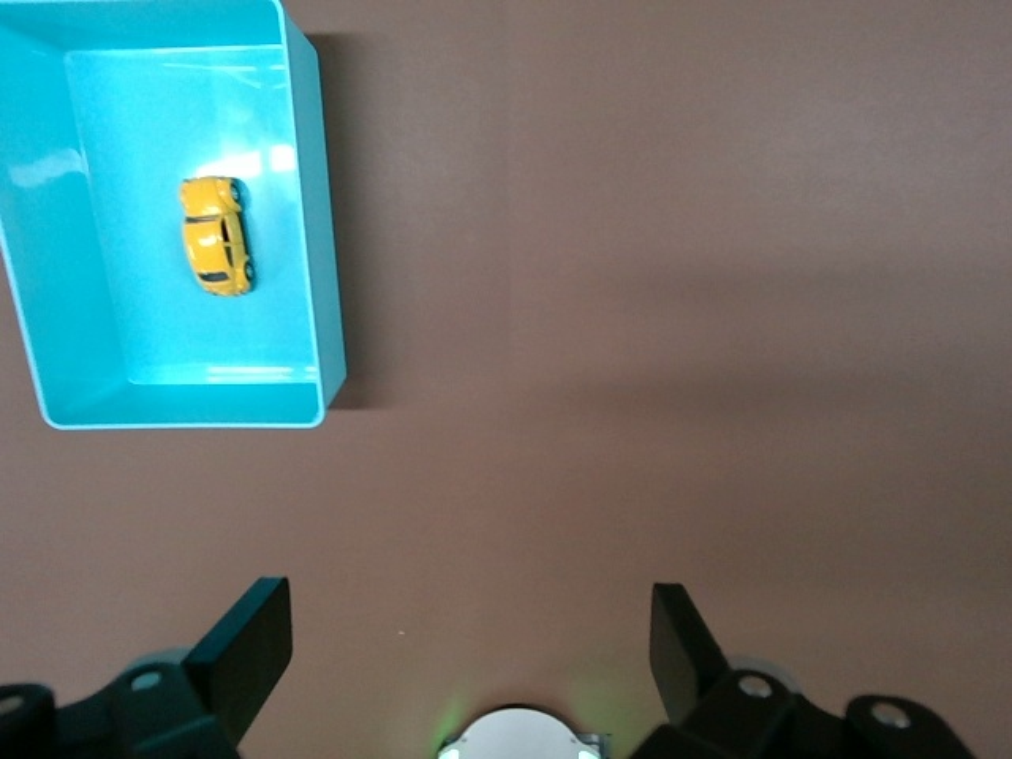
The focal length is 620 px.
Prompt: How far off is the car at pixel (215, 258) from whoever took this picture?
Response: roughly 0.536 m

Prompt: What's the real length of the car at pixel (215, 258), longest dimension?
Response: roughly 0.102 m

